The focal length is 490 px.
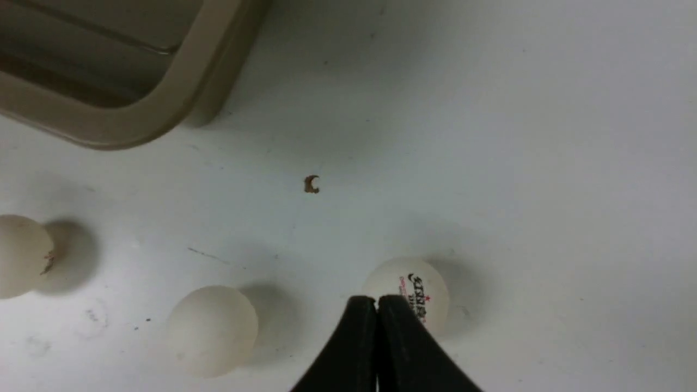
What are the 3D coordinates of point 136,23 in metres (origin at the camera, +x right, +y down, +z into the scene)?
(-0.113, -0.093, 0.253)

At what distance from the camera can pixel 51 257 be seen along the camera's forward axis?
23.1 cm

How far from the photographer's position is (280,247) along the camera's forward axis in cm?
24.3

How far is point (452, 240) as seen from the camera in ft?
0.826

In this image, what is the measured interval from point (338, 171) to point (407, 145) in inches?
1.50

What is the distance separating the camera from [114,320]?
0.230 metres

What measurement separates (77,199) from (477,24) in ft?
0.726

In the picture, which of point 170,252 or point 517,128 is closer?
point 170,252

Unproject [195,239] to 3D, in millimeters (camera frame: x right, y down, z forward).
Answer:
(-79, 17, 239)

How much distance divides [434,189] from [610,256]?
9.9cm

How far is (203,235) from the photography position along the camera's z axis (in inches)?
9.44

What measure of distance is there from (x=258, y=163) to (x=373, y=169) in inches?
2.28

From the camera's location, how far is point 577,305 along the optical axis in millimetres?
255

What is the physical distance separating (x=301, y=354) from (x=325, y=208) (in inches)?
2.83

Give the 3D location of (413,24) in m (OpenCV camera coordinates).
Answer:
(0.029, -0.096, 0.263)

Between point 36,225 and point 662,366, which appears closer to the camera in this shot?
point 36,225

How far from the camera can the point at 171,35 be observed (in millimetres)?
252

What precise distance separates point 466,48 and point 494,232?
99 mm

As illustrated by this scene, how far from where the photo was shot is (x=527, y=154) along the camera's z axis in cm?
26.1

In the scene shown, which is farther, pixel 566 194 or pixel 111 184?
pixel 566 194

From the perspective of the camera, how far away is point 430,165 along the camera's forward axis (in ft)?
0.837
